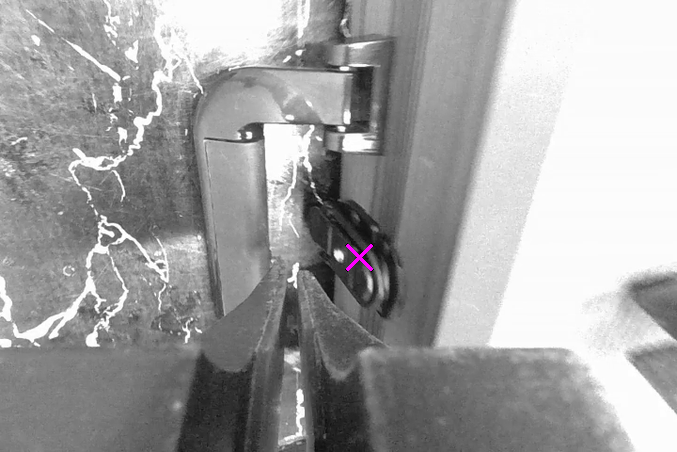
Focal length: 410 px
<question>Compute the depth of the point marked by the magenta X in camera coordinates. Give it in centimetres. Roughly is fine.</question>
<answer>15 centimeters.</answer>
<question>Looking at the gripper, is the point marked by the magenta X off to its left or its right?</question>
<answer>Right.</answer>
